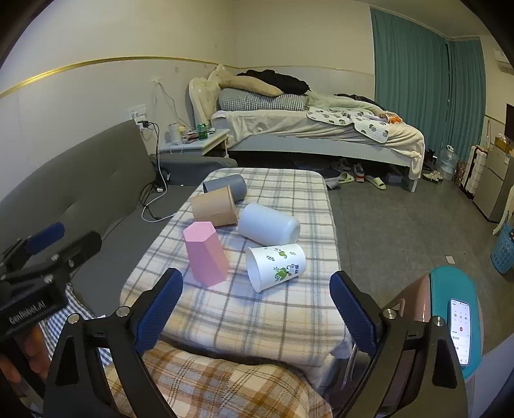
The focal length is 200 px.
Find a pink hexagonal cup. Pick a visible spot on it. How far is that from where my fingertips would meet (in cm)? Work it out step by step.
Where the fingertips would meet: at (258, 270), depth ≈ 12.9 cm
Pink hexagonal cup: at (206, 254), depth ≈ 28.6 cm
Forward = object depth - fingertip depth = 28.6 - 12.9 = 15.7 cm
Right of the fingertips ≈ -7.6 cm
Down from the fingertips ≈ 2.1 cm
Total distance = sqrt(forward^2 + right^2 + down^2) = sqrt(15.7^2 + (-7.6)^2 + 2.1^2) = 17.6 cm
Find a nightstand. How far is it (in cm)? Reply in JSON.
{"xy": [196, 145], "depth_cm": 121.6}
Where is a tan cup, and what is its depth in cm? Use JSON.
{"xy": [214, 206], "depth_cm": 40.3}
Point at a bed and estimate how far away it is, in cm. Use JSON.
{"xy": [321, 129], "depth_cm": 145.4}
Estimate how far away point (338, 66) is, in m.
2.167
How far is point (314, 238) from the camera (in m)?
0.399
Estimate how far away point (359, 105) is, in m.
1.610
